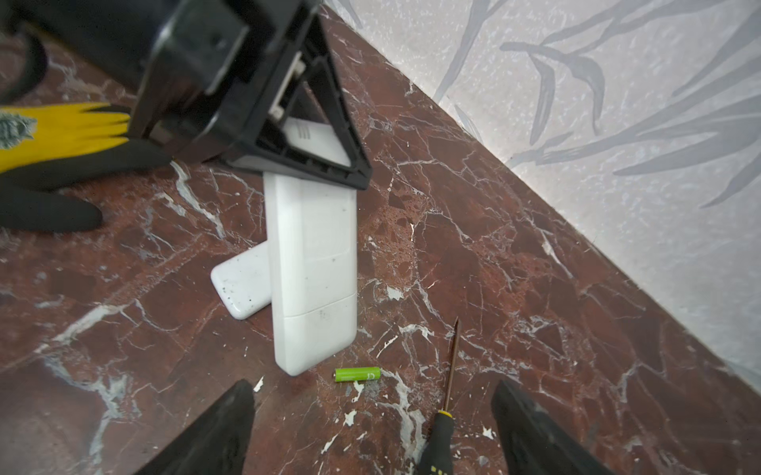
> To approach the marble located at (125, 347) from the side facing the lime-green battery located at (347, 373), do I come in from the right or left, in the camera view?
right
> Is the x-value of the lime-green battery located at (347, 373) larger than that of the marble in the image?
yes
